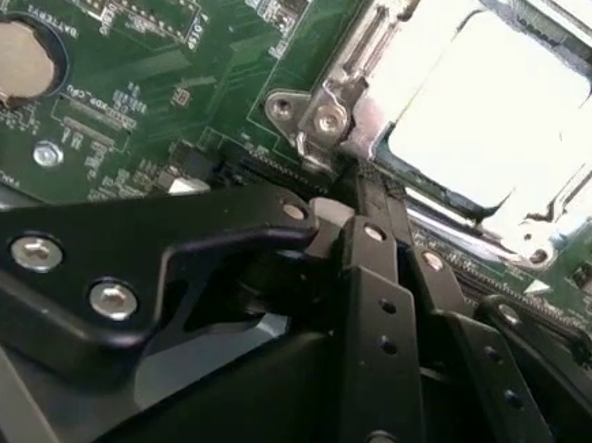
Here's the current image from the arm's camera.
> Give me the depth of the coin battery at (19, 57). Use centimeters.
About 14.4 cm from the camera.
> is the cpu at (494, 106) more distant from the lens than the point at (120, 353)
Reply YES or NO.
YES
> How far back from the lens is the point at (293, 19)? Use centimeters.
The camera is 14.2 cm from the point at (293, 19).
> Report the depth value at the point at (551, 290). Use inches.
Depth: 7.0 in.
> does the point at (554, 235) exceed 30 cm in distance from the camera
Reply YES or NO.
NO
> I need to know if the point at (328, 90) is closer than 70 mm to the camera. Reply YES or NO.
NO
